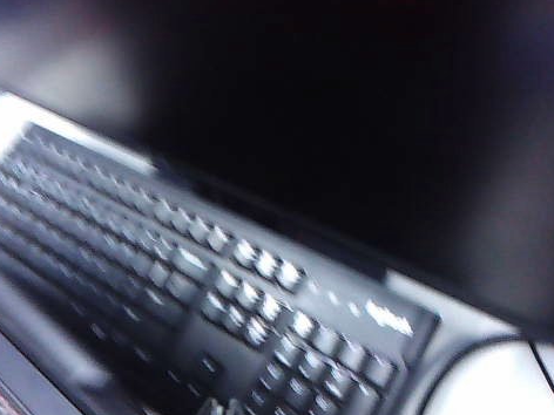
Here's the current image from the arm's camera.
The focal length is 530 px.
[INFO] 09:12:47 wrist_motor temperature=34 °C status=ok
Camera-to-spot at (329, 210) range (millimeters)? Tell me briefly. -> Roughly 278 millimeters from the viewpoint.
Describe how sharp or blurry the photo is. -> The photo is noticeably blurry throughout.
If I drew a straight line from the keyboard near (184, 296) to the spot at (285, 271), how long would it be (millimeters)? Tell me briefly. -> Approximately 79 millimeters.
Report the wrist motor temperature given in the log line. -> The wrist motor temperature is 34 °C.
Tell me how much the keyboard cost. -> Can't tell from the photo.
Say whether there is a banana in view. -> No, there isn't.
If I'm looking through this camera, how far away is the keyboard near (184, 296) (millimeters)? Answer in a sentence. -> The keyboard near (184, 296) sits about 402 millimeters away.
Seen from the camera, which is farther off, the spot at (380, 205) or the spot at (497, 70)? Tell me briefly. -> The spot at (380, 205), by depth.
